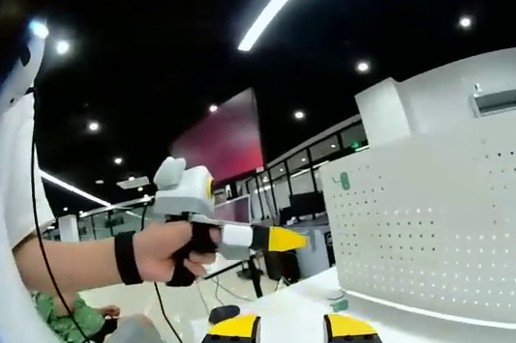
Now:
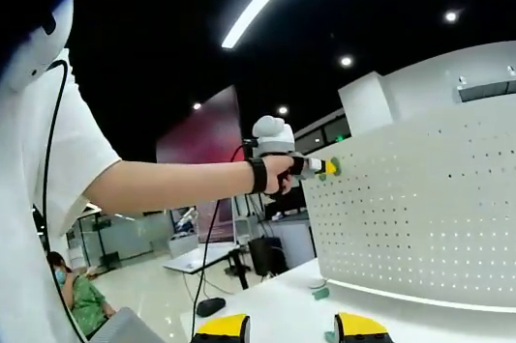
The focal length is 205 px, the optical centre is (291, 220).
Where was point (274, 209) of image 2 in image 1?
[289, 213]
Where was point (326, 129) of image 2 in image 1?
[343, 135]
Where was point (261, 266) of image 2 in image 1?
[274, 269]
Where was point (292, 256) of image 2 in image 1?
[306, 262]
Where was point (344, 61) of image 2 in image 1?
[360, 66]
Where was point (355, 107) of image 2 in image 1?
[372, 114]
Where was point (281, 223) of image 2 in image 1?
[295, 228]
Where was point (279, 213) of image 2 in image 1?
[294, 217]
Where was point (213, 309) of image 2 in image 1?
[227, 316]
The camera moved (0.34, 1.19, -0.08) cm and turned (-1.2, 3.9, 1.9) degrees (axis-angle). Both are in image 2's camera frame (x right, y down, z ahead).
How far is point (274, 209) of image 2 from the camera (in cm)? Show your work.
In image 1: (289, 213)
Lens distortion: small
Without the rotation = (289, 213) rotated by (1.2, -3.9, -1.9) degrees = (275, 209)
Parallax in x = 275 - 274 = 1 px, too small to triangulate
Depth ≈ 314.6 cm
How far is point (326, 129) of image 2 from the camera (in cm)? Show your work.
In image 1: (343, 135)
Lens distortion: too large to triangulate
Depth ≈ 391.6 cm
